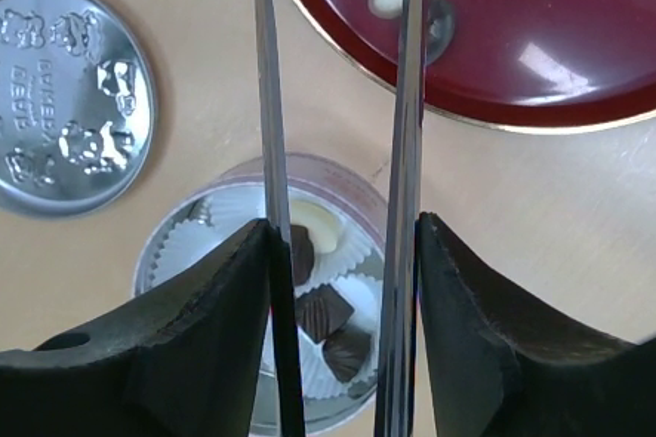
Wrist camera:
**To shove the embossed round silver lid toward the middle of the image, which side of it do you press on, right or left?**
Left.

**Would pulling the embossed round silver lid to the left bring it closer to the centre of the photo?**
No.

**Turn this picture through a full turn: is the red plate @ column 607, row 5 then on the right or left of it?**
Right.

